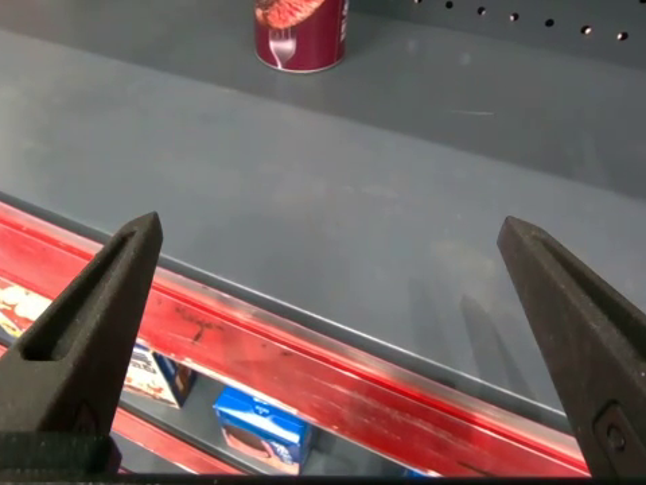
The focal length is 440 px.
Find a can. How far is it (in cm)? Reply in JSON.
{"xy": [302, 34], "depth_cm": 26.3}
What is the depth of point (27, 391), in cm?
6.8
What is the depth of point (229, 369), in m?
0.182
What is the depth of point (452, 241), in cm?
18.4
